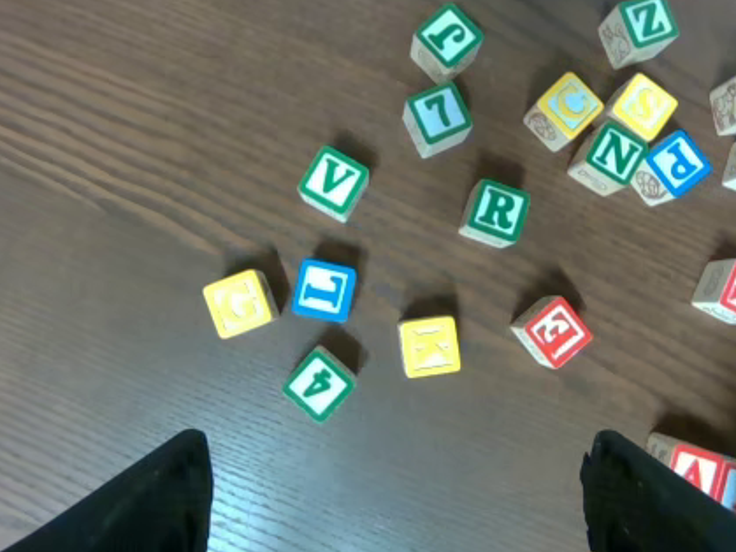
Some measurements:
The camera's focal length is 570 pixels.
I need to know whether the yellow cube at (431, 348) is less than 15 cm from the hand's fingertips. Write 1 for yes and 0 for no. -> 0
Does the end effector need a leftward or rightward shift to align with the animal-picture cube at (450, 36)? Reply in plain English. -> To bring the tool in line with the animal-picture cube at (450, 36), nudge it right.
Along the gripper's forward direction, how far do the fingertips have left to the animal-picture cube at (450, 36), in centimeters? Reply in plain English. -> The forward distance from the fingertips along the gripper's pointing direction to the animal-picture cube at (450, 36) is 28.2 cm.
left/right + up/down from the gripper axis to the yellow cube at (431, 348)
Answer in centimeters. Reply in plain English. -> To center the yellow cube at (431, 348) on the tool axis, the gripper moves 2.1 cm right and 10.9 cm down.
